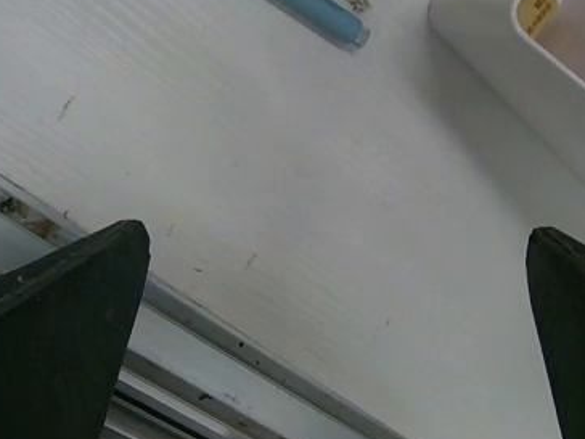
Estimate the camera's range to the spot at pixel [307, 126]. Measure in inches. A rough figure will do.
about 10 in
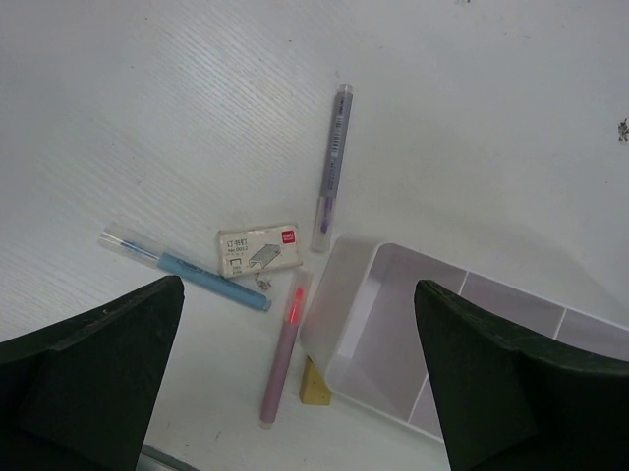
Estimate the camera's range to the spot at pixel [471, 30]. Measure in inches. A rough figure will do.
about 12 in
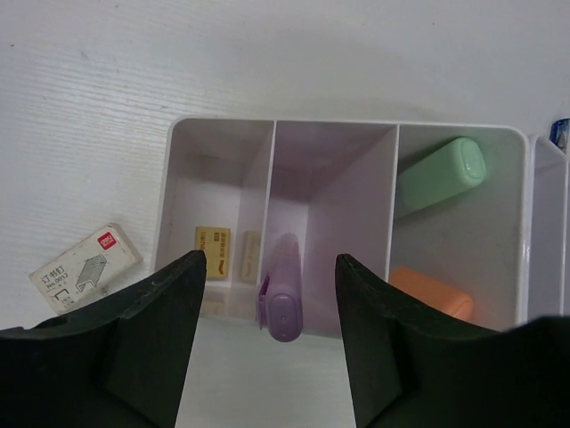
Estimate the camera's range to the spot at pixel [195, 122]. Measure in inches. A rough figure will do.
about 7 in
